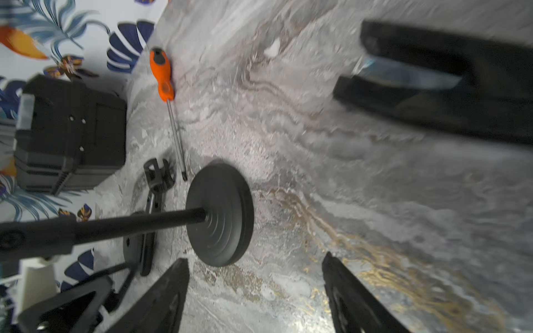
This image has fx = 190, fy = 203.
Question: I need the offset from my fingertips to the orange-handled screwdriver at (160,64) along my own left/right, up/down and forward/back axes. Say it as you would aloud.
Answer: One hundred eighty-four millimetres to the left, eighty-seven millimetres up, three hundred eighteen millimetres forward

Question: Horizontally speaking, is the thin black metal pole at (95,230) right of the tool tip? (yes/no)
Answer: No

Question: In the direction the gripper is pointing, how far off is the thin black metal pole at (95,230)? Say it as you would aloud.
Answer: Forty-two millimetres

